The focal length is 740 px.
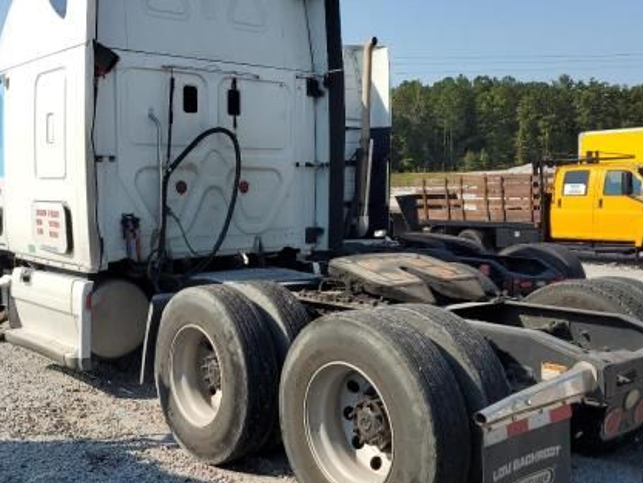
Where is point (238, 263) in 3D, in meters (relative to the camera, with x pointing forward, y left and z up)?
(6.44, 0.74, -0.19)

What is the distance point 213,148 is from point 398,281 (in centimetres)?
217

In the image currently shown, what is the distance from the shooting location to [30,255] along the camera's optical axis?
622cm

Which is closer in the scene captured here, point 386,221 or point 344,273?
point 344,273

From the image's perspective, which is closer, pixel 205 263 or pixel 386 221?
pixel 205 263

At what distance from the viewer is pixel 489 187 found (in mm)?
15914

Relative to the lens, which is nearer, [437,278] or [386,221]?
[437,278]

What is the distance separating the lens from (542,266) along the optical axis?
6.99 metres

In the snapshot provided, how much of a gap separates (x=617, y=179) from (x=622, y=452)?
11542 millimetres

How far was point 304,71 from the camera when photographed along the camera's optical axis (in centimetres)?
648

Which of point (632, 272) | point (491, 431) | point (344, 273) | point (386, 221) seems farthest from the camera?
point (632, 272)

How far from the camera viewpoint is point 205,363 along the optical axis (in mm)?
4709

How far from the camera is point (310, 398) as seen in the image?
3743 millimetres

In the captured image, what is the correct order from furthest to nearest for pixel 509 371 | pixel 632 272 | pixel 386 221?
pixel 632 272 → pixel 386 221 → pixel 509 371

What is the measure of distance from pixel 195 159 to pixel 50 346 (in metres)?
1.88

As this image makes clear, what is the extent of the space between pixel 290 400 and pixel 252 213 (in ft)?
8.92

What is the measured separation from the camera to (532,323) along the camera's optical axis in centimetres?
465

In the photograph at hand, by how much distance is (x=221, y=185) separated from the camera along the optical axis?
19.9 ft

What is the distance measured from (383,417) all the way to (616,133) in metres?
21.9

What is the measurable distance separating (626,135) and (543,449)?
22180mm

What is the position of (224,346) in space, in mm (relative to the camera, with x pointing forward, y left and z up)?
(4221, 563, -606)

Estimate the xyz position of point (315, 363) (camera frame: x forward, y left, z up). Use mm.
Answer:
(3688, 33, -609)

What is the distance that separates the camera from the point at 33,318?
6116mm
